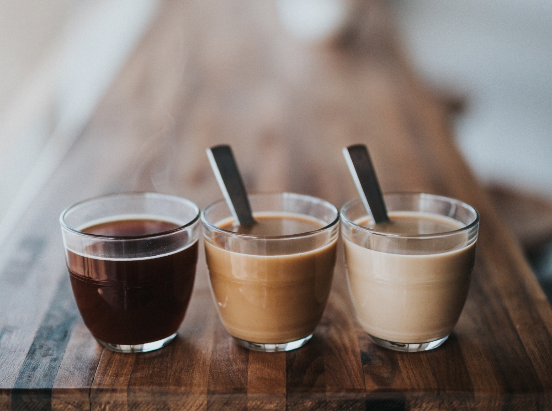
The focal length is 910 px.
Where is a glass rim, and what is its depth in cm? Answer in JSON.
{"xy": [128, 196], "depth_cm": 59.3}
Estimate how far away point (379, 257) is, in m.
0.535
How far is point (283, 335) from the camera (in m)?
0.550
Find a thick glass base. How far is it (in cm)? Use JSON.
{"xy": [138, 346], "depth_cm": 55.3}
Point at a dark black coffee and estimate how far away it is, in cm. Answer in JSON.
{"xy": [132, 288], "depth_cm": 53.1}
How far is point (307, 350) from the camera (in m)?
0.559
